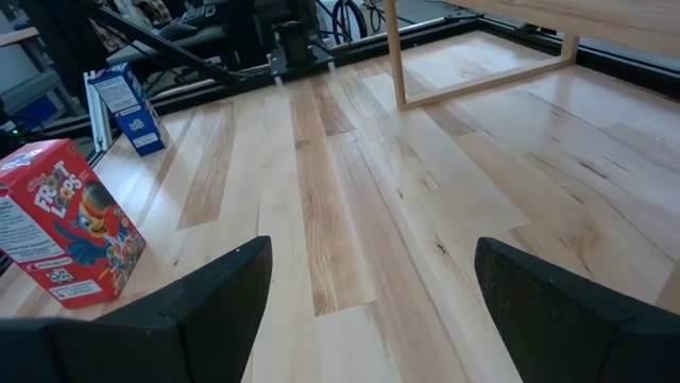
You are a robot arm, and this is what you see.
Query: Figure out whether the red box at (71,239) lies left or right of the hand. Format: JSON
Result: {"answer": "left"}
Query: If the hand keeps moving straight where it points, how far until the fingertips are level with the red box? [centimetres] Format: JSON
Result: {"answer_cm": 13.8}
